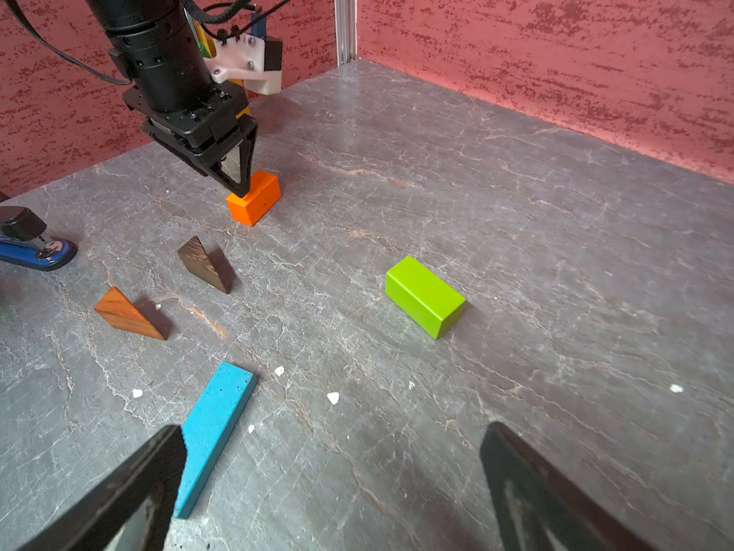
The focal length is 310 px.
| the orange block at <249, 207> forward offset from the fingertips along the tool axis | 27.9 centimetres |
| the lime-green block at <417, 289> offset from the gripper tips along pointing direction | 15.6 centimetres |
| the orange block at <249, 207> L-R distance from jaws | 9.3 centimetres left |
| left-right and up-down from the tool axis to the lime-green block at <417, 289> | 7.0 centimetres right and 3.8 centimetres down |
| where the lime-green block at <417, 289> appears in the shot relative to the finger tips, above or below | above |
